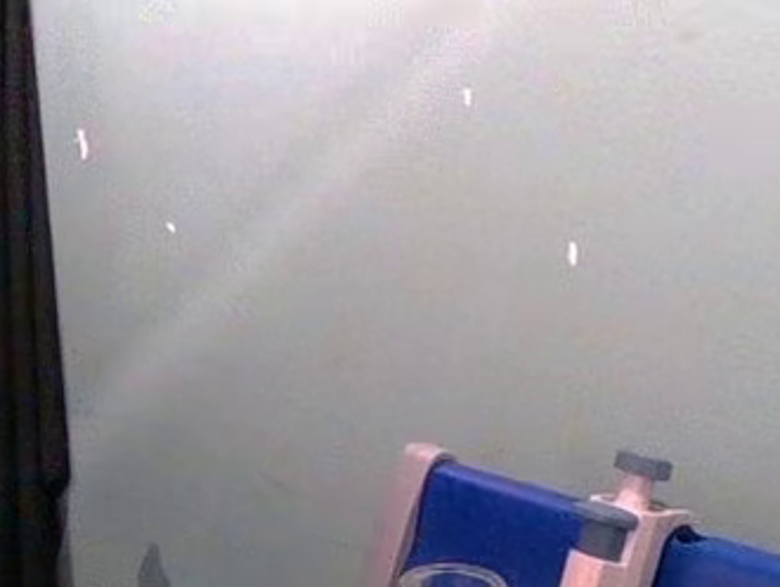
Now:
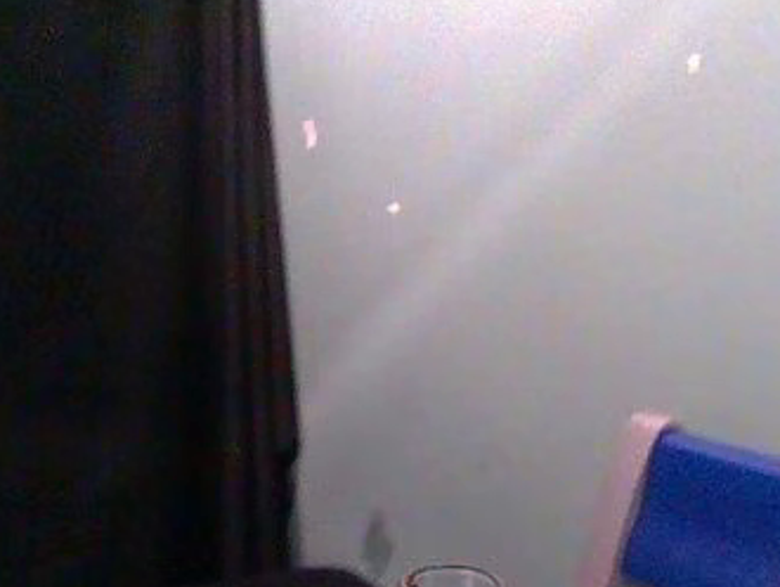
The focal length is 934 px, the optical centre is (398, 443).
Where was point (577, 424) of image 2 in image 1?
[357, 455]
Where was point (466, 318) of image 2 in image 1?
[245, 345]
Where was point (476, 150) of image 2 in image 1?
[255, 172]
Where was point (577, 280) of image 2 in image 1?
[356, 308]
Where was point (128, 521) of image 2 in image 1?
out of view
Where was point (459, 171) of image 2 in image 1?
[238, 193]
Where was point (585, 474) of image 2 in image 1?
[364, 506]
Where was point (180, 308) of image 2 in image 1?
out of view
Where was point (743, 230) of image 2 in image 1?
[515, 263]
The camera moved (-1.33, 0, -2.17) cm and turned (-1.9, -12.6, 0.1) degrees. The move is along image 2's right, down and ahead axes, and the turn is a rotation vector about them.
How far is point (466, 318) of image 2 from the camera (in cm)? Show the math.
Same point in image 1: (245, 345)
Lens distortion: small
With the camera's turn undone = (245, 345) rotated by (1.9, 12.6, -0.1) degrees = (451, 315)
Shift in x = 451 − 466 = -15 px
Pixels from centre = 451 − 398 = 53 px
Depth = (focal length × move right − pixels from centre × move ahead) / shift = (934 × (-1.33) − 53 × (-2.17)) / (-15) = (-1242.22 − (-115.01)) / (-15) = -1127.21 / (-15) = 75.1 cm
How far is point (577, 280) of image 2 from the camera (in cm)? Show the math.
Same point in image 1: (356, 308)
Lens distortion: small
With the camera's turn undone = (356, 308) rotated by (1.9, 12.6, -0.1) degrees = (563, 274)
Shift in x = 563 − 577 = -14 px
Pixels from centre = 563 − 398 = 165 px
Depth = (focal length × move right − pixels from centre × move ahead) / shift = (934 × (-1.33) − 165 × (-2.17)) / (-14) = (-1242.22 − (-358.05)) / (-14) = -884.17 / (-14) = 63.2 cm
